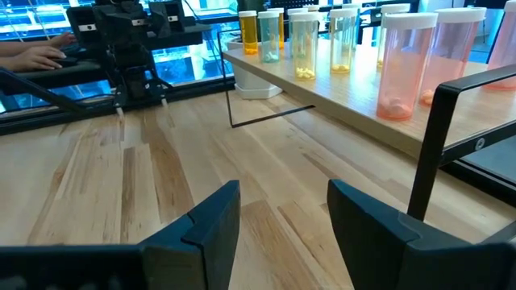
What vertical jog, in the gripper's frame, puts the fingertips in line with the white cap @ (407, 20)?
up 0.070 m
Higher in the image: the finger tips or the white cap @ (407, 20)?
the white cap @ (407, 20)
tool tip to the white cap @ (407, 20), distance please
0.121 m
